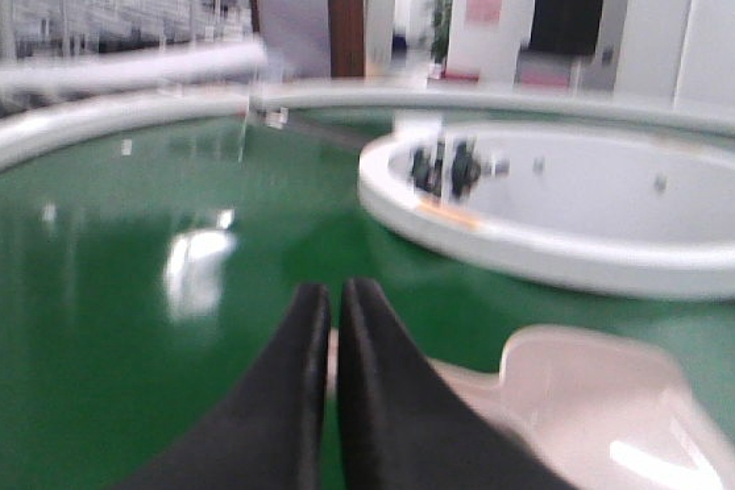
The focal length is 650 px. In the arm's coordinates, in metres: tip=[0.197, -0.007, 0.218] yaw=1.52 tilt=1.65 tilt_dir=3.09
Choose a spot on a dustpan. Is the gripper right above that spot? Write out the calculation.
Dustpan: pixel (603, 414)
Where the gripper would land: below the image
Error right in the image ≈ 0.186 m
Error up in the image ≈ 0.253 m
Image right, in the arm's axes = (cos(yaw), sin(yaw)) = (cos(1.52), sin(1.52)) = (0.051, 0.999)
Image up, in the arm's axes = (-sin(yaw), cos(yaw)) = (-0.999, 0.051)
Move = error right × image right + error up × image up = 0.186 × (0.051, 0.999) + 0.253 × (-0.999, 0.051) = (-0.243, 0.199) m
Goal = tip + move = (0.197, -0.007) + (-0.243, 0.199) = (-0.046, 0.192) m
Distance to move = √((-0.243)² + 0.199²) = 0.314 m
Lined up (within 0.02 m)? 0.314 ≥ 0.02, so no
